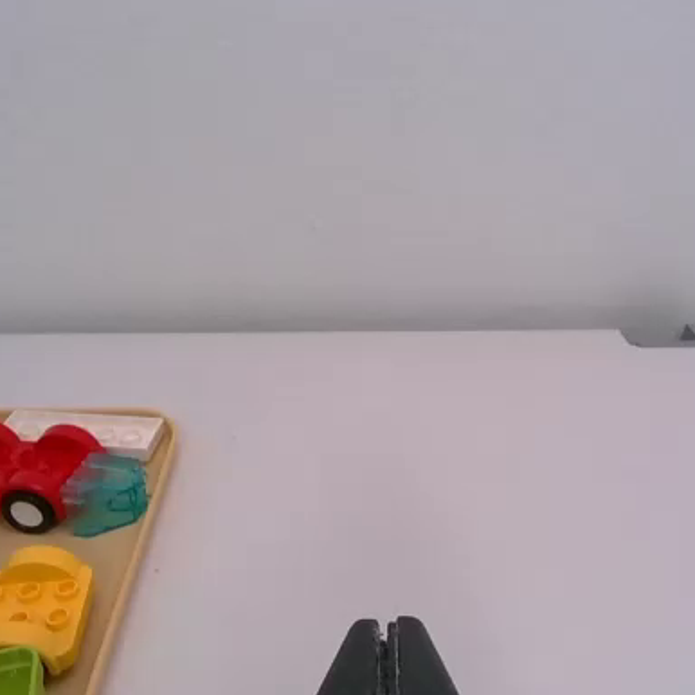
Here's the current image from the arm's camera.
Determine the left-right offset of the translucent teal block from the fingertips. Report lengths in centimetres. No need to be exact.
For the translucent teal block: 14 centimetres left.
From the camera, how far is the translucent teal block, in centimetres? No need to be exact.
It's 36 centimetres away.
